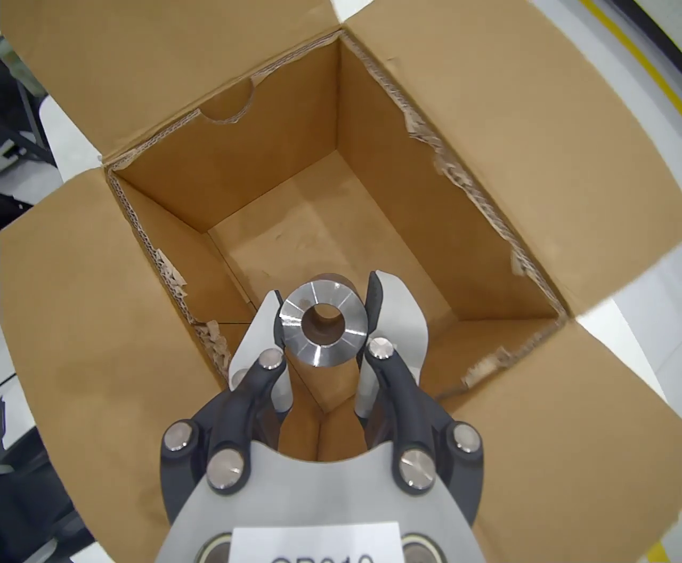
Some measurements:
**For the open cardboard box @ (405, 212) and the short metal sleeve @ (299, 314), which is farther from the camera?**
The open cardboard box.

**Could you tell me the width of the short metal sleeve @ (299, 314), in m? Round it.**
0.04 m.

